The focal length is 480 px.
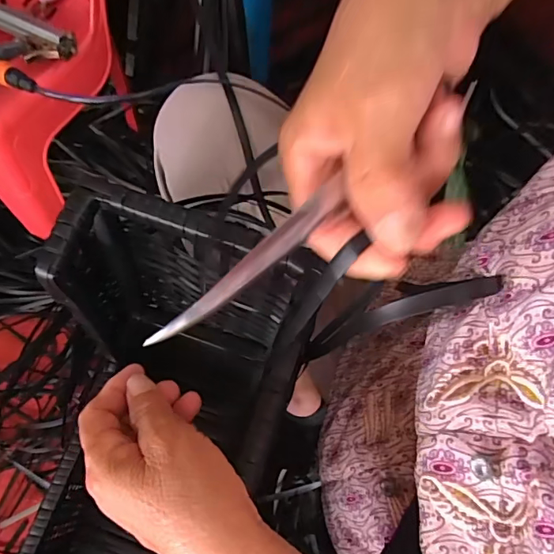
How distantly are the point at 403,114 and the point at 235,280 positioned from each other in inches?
3.49

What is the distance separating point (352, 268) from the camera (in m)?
0.22

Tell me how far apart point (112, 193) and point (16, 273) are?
0.60m

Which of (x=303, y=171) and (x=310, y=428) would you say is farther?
(x=310, y=428)

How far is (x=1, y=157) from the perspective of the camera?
2.174 ft

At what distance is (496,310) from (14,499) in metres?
0.77

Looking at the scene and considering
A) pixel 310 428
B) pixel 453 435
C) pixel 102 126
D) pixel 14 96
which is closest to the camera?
pixel 453 435

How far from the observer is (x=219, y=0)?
711mm

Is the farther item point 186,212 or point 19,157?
point 19,157

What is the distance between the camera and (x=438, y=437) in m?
0.25

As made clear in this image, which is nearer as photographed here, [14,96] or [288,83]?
[14,96]

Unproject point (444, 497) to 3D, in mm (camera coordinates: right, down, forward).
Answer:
(82, 110, 236)

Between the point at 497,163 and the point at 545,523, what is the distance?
0.89m

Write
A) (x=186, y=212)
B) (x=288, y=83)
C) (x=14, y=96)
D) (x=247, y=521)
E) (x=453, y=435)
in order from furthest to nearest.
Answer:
1. (x=288, y=83)
2. (x=14, y=96)
3. (x=186, y=212)
4. (x=453, y=435)
5. (x=247, y=521)

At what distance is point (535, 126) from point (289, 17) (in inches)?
24.91

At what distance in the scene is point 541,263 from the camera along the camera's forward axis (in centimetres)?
23.7

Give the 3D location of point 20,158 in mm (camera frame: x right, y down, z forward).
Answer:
(-370, -167, 678)

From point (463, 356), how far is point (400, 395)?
0.08 m

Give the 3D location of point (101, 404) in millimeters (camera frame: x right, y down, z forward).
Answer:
(-103, 75, 263)

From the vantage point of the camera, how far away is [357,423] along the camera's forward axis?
1.107ft

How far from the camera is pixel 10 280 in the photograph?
0.82 metres

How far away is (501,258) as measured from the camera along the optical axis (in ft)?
0.85

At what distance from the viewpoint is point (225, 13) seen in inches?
28.66
